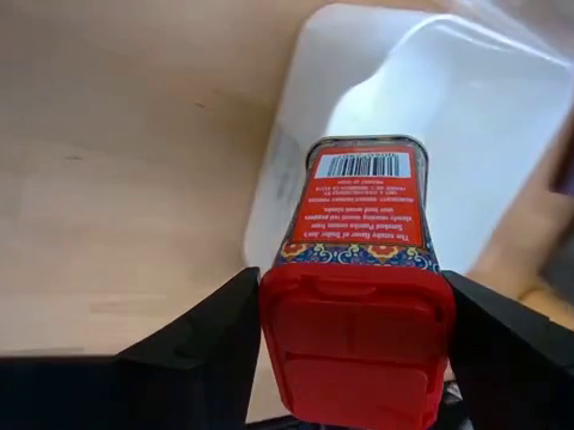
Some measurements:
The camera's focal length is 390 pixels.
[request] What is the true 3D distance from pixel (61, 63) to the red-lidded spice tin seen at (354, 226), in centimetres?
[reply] About 15.5 cm apart.
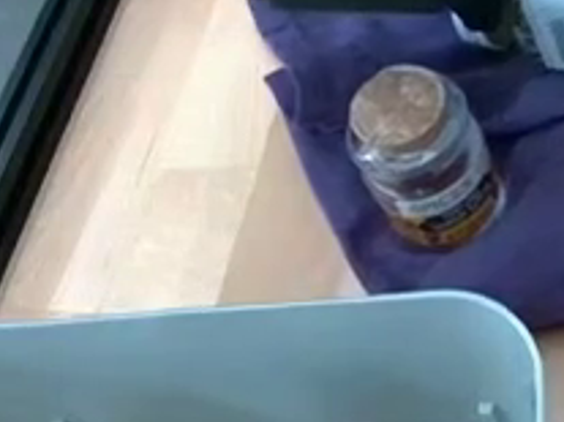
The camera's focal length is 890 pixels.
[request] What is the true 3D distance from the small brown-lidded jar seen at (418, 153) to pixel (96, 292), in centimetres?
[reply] About 15.3 cm apart.
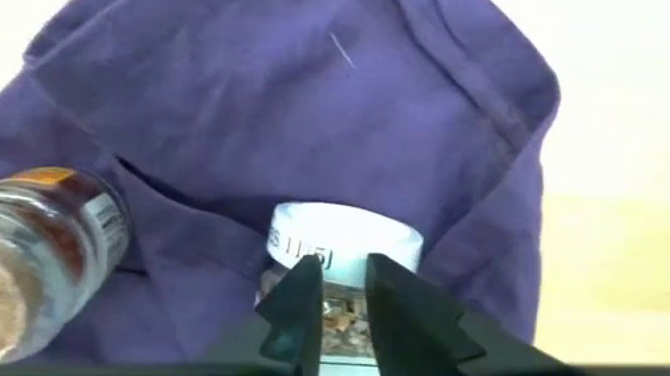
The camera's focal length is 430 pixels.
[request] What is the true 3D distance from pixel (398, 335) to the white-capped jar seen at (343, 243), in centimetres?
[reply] About 3.3 cm apart.
